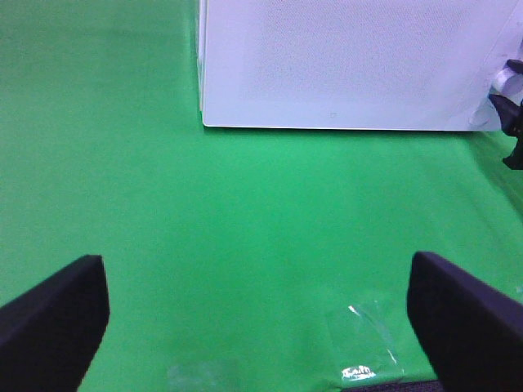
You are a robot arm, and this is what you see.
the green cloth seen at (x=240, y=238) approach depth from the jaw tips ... 25.7 cm
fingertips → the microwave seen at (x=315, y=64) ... 36.4 cm
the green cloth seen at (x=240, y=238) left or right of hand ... Left
